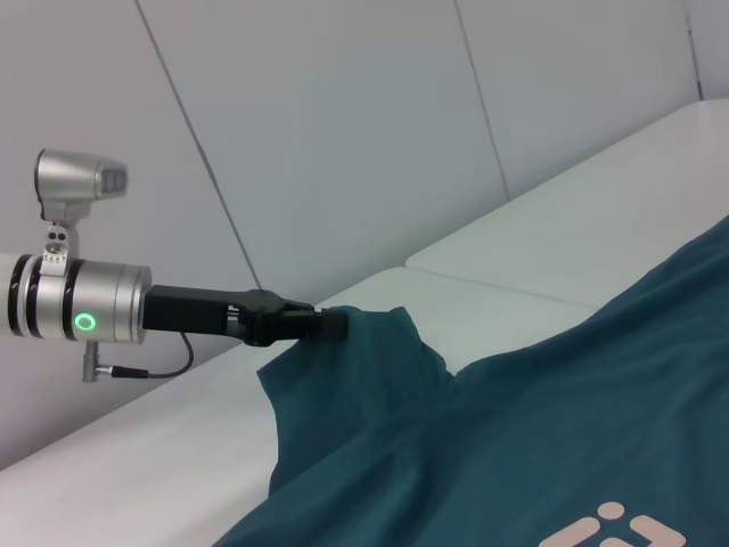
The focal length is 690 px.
Judging by depth only, is the surface at (x=353, y=439) nearer to the viewer than the surface at (x=29, y=155)?
Answer:
yes
Estimate the true distance between the surface at (x=29, y=155) and the surface at (x=456, y=199). Reply in plain English.
Answer:
About 0.538 m, straight-line.
Give the range difference of the surface at (x=456, y=199) relative to the surface at (x=263, y=350). Reply in plain English.
Answer:
Around 0.193 m deeper.
how far past the surface at (x=492, y=386) is the surface at (x=611, y=221), depth-wise
Reply in plain English.
Answer:
About 0.264 m further away.
the camera and the surface at (x=257, y=157) less than 1 m apart?
Answer:
yes
